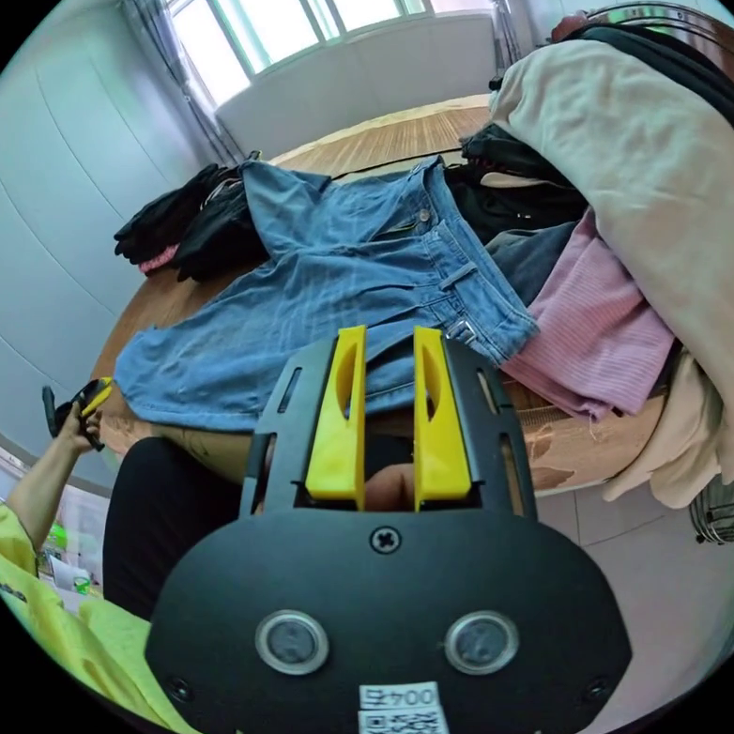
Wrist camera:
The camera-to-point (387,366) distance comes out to 13.1 inches.
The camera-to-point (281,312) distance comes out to 19.3 inches.
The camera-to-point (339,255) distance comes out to 19.4 inches.
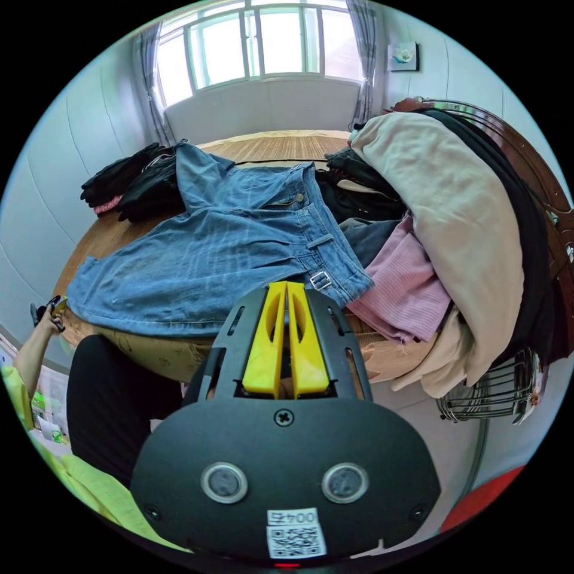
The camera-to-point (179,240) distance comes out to 16.4 inches.
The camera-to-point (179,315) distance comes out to 11.5 inches.
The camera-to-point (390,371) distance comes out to 13.0 inches.
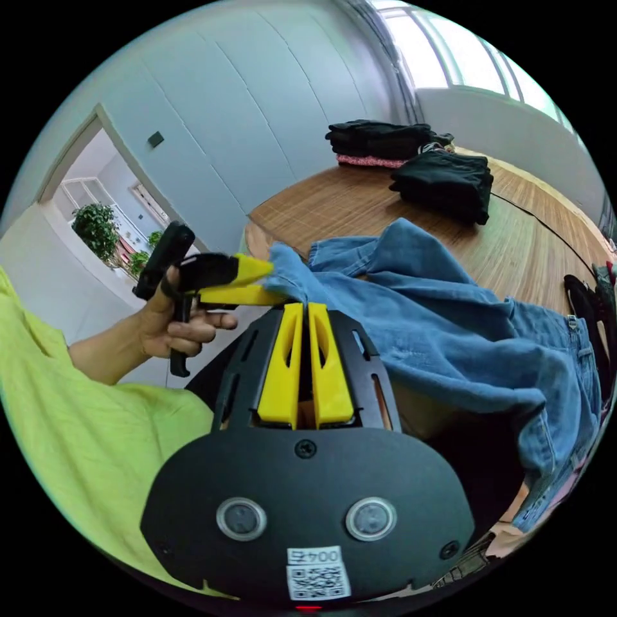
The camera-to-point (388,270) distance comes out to 13.7 inches.
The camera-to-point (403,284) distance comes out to 12.4 inches.
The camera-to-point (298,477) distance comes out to 1.5 inches.
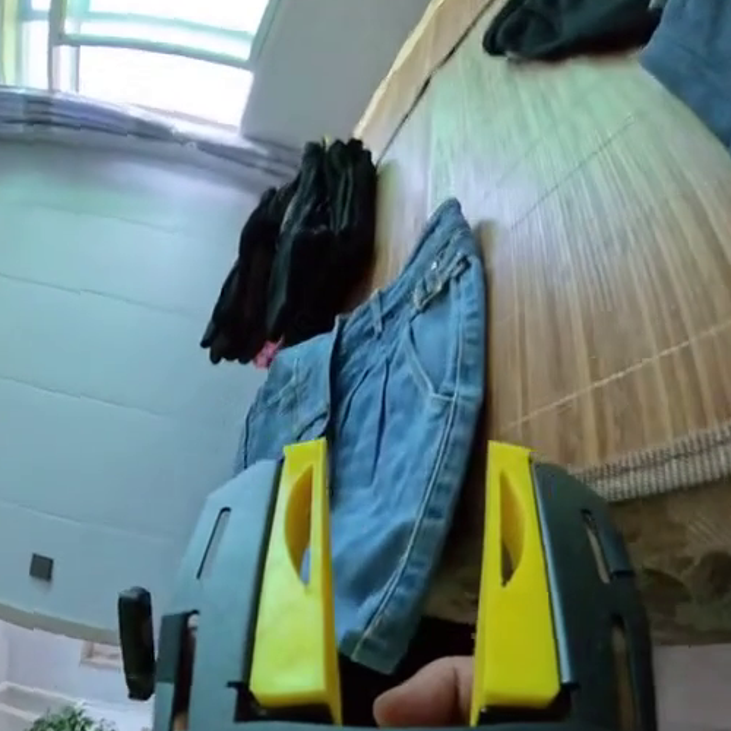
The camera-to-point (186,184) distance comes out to 112.5 inches.
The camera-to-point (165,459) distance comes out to 80.2 inches.
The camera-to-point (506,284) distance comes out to 11.7 inches.
